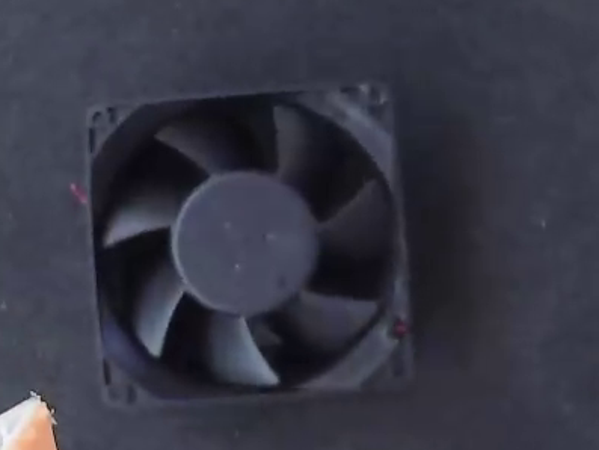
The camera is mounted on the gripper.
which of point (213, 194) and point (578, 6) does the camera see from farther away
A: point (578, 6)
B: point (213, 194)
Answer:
A: point (578, 6)
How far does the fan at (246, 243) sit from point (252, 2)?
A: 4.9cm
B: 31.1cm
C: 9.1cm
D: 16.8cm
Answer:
C: 9.1cm
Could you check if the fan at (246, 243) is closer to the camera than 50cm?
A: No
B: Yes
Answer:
B: Yes
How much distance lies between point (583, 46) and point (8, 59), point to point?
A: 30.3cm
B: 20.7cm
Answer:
B: 20.7cm
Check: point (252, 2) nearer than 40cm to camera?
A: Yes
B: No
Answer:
A: Yes
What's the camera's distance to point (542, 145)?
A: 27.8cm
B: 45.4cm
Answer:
A: 27.8cm
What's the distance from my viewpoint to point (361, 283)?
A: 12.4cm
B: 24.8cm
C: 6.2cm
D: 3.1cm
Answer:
B: 24.8cm
